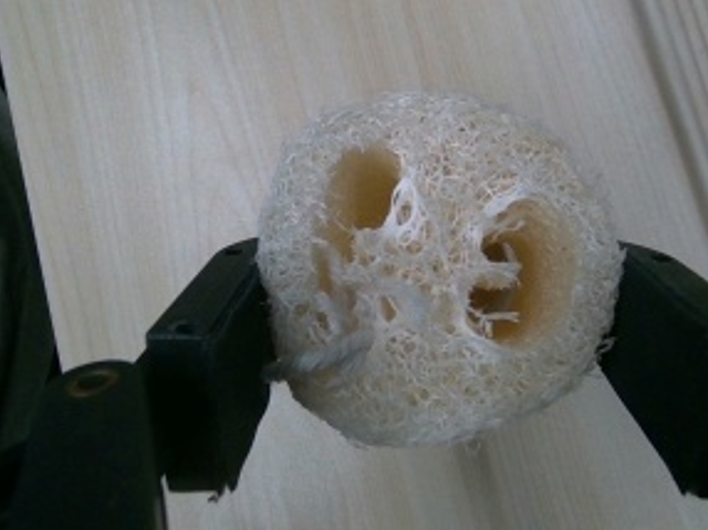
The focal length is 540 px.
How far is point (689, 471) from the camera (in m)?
0.071
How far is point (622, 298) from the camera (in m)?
0.086
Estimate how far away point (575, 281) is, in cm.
7.6
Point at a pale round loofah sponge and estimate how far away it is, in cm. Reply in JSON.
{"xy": [441, 256], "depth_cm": 7.4}
